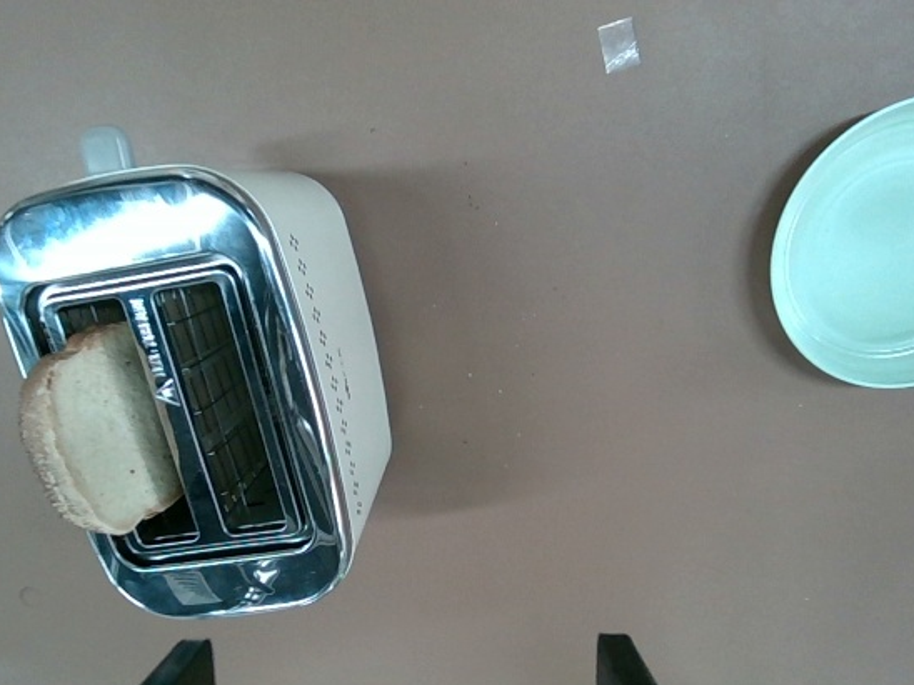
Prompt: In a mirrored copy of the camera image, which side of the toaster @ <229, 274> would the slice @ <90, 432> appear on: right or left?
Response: right

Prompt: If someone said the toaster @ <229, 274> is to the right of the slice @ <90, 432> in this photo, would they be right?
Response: yes

